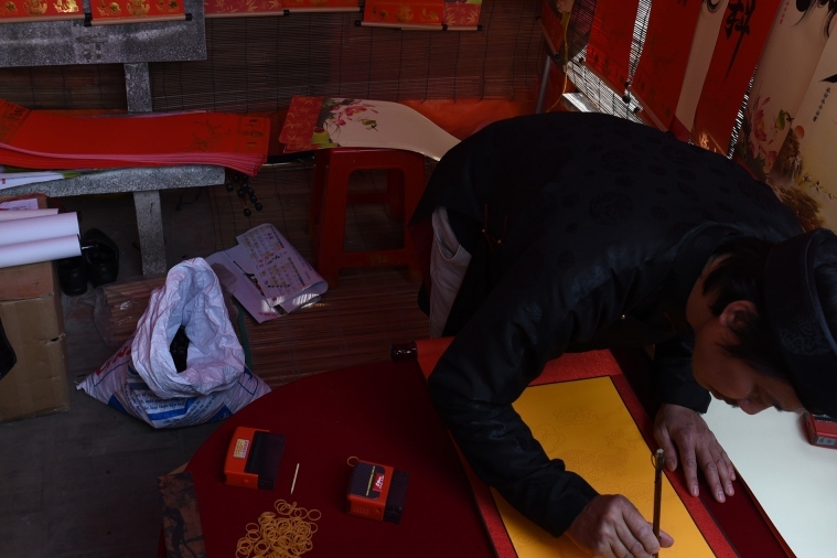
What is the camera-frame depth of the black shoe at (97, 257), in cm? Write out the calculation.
Opposite edges: (93, 227), (108, 283)
True span across the line of sight ≈ 28.2 cm
Apparent span = √((108 - 93)² + (283 - 227)²) = 58 px
Focal length ≈ 820 px
Depth = focal length × true span / apparent span = 820 × 28.2 / 58 = 398.7 cm
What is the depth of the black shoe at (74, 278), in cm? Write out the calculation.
Opposite edges: (72, 257), (72, 296)
True span across the line of sight ≈ 18.6 cm
Apparent span = 296 - 257 = 39 px
Depth = focal length × true span / apparent span = 820 × 18.6 / 39 = 391.1 cm
